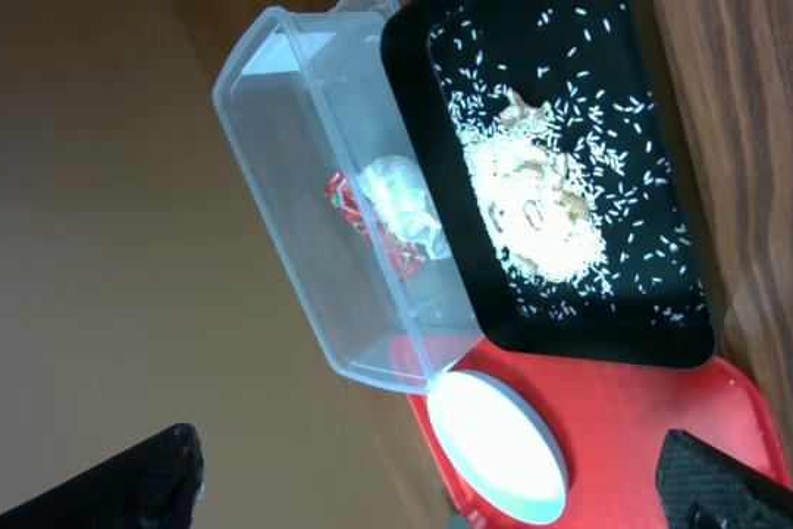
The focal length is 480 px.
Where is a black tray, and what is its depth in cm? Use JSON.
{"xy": [624, 328], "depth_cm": 34.3}
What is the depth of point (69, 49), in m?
0.59
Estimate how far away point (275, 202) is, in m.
0.48
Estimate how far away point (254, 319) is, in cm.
70.8
